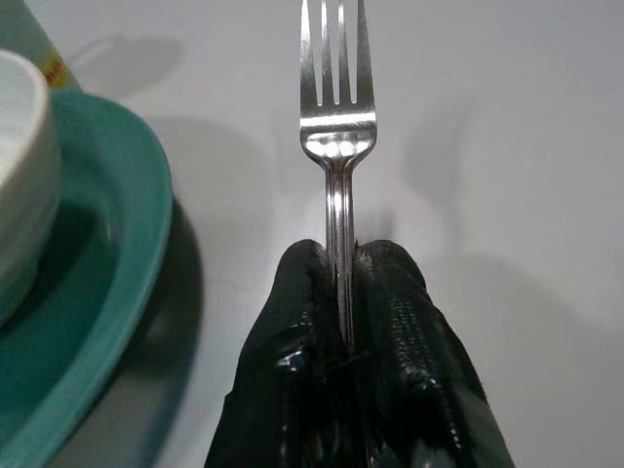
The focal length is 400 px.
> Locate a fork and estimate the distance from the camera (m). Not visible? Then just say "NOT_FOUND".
(337, 137), 0.11m
